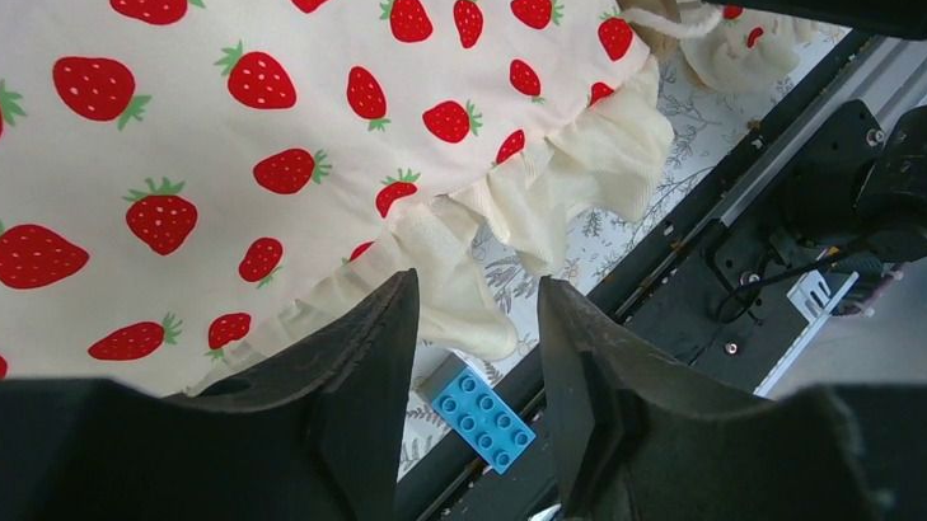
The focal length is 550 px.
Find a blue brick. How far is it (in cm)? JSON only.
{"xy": [485, 414], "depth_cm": 32.5}
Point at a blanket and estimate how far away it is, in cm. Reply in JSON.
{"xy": [197, 102], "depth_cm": 14.0}
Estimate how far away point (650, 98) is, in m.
0.25
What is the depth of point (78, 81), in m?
0.13
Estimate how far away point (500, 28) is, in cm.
21.5
